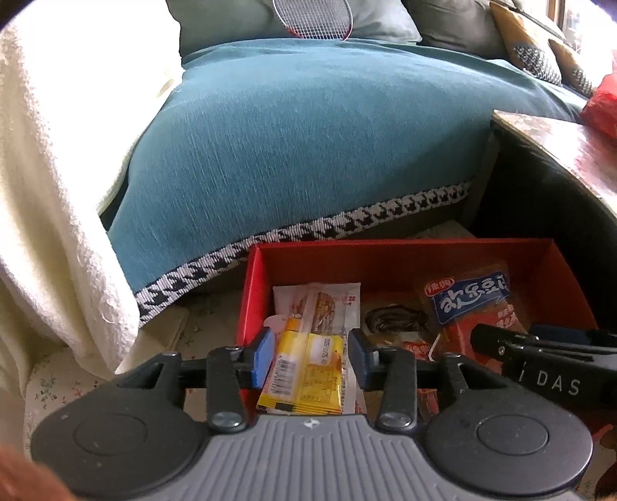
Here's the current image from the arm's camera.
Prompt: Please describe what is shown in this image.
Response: A black gripper is positioned over a red box holding several packets, with a teal fabric covering, cushions and a cream cloth visible around it.

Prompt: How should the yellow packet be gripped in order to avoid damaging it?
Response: Gently, with light pressure

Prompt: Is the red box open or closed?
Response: Open

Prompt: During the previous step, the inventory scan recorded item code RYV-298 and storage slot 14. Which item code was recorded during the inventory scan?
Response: The recorded item code was RYV-298.

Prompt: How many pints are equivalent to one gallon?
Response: Eight pints

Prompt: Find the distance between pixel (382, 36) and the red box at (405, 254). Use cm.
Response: 74

